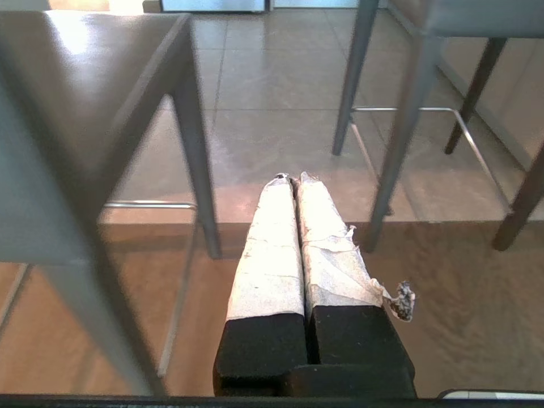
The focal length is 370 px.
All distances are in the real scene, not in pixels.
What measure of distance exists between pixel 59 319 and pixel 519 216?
1056 mm

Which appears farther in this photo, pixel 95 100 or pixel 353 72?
pixel 353 72

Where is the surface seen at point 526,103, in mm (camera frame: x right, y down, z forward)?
(743, -294, 1095)

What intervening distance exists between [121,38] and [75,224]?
0.943 feet

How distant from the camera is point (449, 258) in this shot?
0.925 metres

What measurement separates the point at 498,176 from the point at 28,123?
1282mm

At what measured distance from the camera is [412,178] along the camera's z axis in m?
1.140

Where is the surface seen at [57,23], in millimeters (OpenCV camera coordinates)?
(-272, -229, 455)

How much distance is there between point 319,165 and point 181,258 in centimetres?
53.3

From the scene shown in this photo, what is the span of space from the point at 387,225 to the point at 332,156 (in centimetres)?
32.0

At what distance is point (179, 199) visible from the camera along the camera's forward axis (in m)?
1.050

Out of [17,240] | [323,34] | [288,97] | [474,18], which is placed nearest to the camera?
[17,240]

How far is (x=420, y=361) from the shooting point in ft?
2.431

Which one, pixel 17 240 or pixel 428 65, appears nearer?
pixel 17 240

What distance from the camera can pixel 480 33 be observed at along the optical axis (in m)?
0.585

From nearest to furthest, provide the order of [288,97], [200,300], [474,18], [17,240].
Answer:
[17,240] → [474,18] → [200,300] → [288,97]

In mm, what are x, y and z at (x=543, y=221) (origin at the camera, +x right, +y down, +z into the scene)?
(745, 48, 1024)

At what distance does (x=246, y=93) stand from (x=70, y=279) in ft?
4.377

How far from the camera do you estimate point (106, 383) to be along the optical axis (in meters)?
0.685

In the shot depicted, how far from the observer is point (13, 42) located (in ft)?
1.364

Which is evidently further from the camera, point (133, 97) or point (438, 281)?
point (438, 281)

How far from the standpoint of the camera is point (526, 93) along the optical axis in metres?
1.095

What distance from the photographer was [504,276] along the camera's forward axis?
34.95 inches
